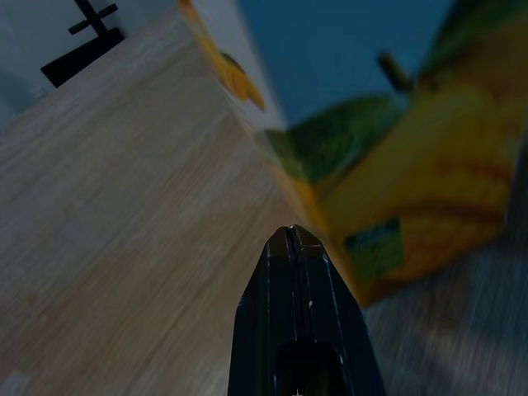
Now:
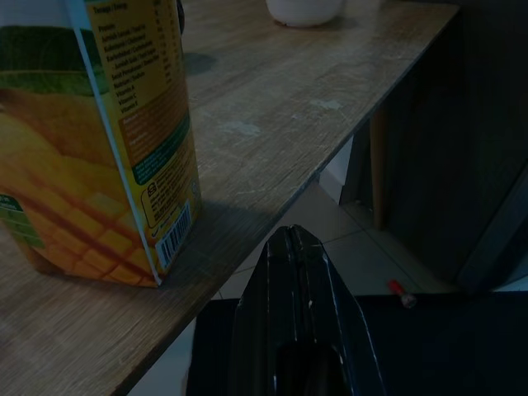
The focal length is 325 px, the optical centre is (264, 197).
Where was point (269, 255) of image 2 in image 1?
on the gripper
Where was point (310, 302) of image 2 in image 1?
on the gripper
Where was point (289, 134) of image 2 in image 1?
out of view
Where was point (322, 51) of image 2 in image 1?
out of view
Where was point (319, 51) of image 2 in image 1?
out of view
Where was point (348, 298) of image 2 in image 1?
on the gripper
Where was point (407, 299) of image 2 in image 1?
out of view
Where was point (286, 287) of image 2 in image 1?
on the gripper
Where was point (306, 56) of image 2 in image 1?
out of view
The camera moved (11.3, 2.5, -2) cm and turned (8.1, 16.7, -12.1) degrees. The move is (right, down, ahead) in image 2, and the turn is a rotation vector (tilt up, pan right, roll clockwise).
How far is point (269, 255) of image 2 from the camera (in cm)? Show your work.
Match in image 1: it moves with the camera, so can't triangulate
Depth by eye ≈ 8.9 cm
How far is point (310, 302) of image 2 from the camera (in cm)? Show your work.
Match in image 1: it moves with the camera, so can't triangulate
Depth by eye ≈ 7.0 cm
